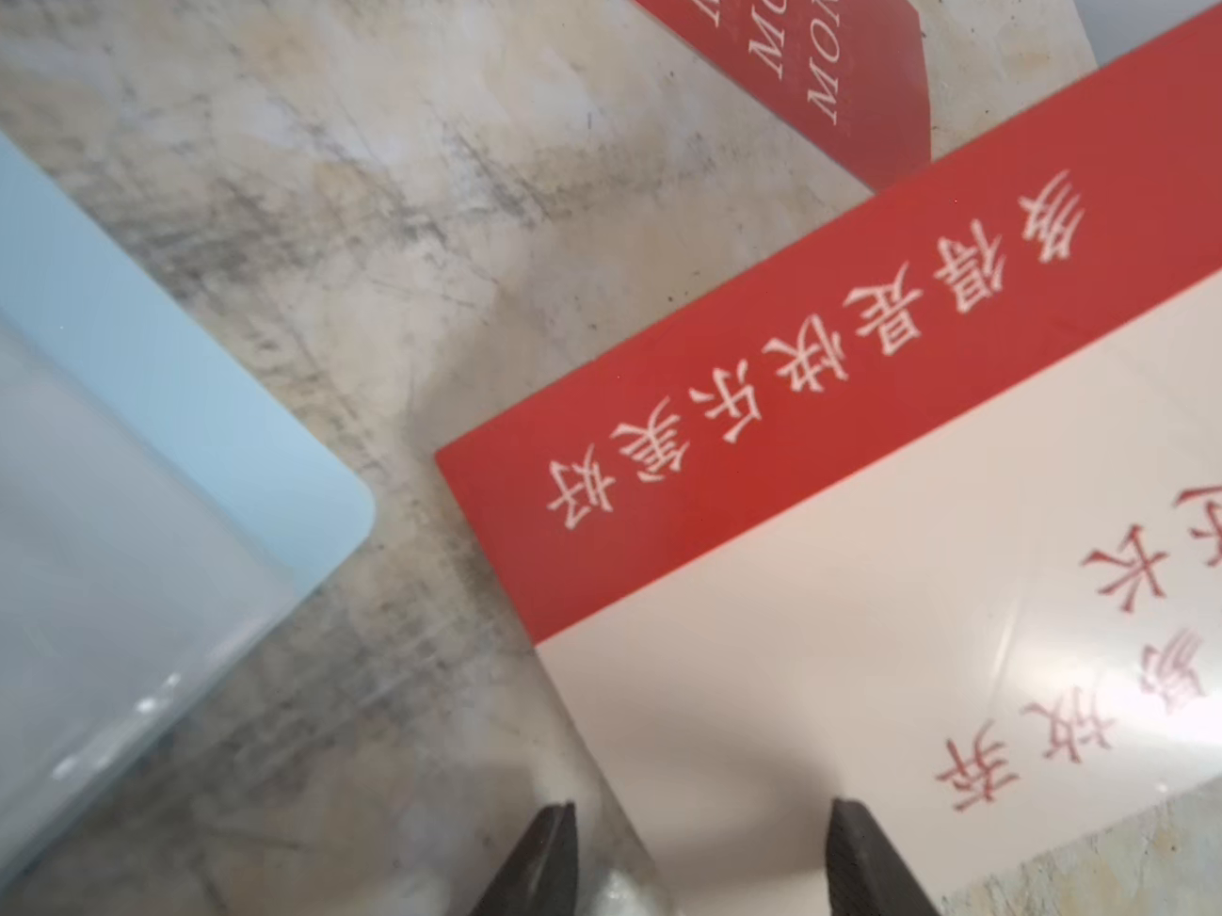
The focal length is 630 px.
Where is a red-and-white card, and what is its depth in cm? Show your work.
Pixel: (919, 539)
Endpoints: (875, 197), (1195, 784)
Size in pixels = sqrt((1195 - 875)^2 + (784 - 197)^2) = 669 px
Actual size: about 9.3 cm
Distance = focal length * actual size / size in pixels = 630 * 9.3 / 669 = 8.8 cm
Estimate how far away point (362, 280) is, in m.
0.097
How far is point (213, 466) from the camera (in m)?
0.080
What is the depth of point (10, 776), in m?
0.061
